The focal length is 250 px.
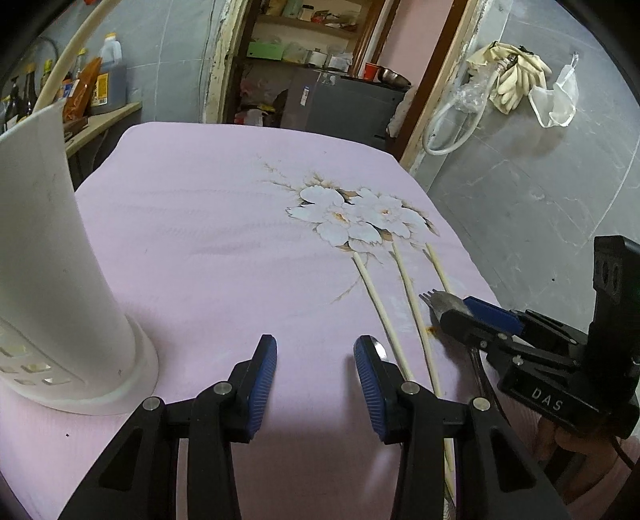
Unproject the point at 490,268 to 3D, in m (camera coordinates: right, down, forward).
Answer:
(0.537, -0.032, 0.619)

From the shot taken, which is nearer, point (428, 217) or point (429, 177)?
point (428, 217)

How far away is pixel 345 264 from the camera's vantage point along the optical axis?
192mm

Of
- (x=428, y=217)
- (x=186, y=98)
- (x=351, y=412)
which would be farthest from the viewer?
(x=186, y=98)

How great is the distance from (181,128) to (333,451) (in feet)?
1.364

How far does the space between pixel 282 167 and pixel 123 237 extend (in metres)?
0.200

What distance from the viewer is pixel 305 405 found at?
116 millimetres

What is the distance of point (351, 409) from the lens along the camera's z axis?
0.119 metres

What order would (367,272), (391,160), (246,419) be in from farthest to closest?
(391,160), (367,272), (246,419)

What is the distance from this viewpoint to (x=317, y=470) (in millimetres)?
93

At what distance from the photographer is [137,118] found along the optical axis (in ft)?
1.505

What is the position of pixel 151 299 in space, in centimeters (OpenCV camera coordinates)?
(-10.3, 1.3, 12.9)

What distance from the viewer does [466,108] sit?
497 millimetres

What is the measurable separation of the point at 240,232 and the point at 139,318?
10.2 centimetres

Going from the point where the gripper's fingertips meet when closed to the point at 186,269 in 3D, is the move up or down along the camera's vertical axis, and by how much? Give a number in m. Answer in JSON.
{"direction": "up", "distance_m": 0.041}

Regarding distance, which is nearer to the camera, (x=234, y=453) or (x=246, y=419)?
(x=246, y=419)

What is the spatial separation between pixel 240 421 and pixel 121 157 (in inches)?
13.10

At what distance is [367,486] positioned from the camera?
9.0 cm

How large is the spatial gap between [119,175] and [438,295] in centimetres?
34.5

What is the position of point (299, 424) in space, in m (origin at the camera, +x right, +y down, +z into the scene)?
(-0.008, 0.073, 0.108)

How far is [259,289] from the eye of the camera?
0.515ft

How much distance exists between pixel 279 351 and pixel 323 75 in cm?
109.3

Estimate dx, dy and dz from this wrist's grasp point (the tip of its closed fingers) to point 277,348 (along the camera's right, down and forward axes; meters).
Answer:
(-0.021, 0.004, 0.003)

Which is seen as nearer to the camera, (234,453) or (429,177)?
(234,453)

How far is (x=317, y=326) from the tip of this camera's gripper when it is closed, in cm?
1.9

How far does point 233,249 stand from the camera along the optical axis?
173 millimetres

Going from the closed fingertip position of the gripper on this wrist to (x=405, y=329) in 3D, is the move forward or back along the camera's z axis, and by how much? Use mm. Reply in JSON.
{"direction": "forward", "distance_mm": 33}
